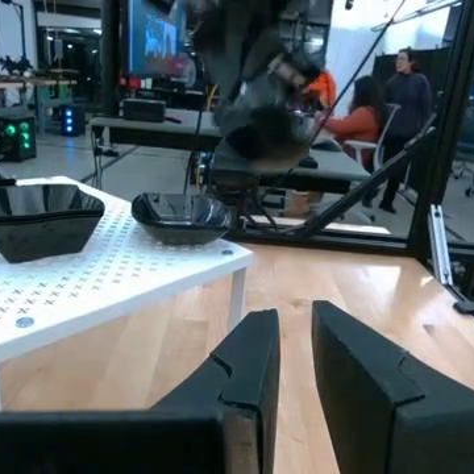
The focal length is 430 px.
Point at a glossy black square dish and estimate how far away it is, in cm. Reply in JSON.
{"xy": [183, 219], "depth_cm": 35.2}
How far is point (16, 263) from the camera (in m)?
0.299
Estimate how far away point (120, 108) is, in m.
1.142
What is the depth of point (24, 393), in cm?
37.1
